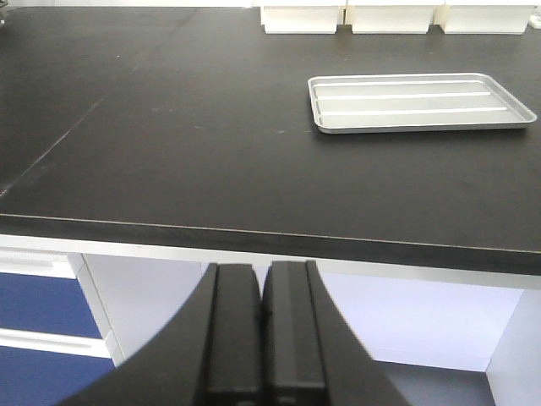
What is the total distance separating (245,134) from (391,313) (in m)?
0.650

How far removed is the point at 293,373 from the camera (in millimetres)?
76

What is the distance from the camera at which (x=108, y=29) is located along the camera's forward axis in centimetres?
84.5

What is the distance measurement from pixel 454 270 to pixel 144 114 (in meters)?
0.377

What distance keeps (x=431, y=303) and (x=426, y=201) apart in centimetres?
62.3

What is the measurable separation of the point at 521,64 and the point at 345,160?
38.6 cm

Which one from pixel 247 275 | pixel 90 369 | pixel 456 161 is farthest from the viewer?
pixel 90 369

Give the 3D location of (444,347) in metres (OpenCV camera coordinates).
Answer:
(0.417, 0.368, 0.968)

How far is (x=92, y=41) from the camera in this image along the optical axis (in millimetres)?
771

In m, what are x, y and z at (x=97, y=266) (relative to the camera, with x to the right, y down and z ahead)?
(-0.190, 0.092, 0.484)

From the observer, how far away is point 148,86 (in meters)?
0.581

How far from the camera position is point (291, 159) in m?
0.415

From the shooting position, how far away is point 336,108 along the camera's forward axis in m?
0.494

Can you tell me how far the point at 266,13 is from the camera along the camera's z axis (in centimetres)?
74.1

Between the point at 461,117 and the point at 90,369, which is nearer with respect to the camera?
the point at 461,117

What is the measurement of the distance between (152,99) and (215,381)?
1.678ft

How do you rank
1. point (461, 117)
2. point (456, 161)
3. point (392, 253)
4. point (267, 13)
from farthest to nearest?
point (267, 13), point (461, 117), point (456, 161), point (392, 253)

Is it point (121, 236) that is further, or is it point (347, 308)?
point (347, 308)

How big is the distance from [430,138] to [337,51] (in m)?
0.302

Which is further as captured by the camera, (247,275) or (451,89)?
(451,89)

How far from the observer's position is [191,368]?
73mm

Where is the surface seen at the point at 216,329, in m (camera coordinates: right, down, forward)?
(-0.010, 0.031, 0.091)

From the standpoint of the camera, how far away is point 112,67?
65.4cm
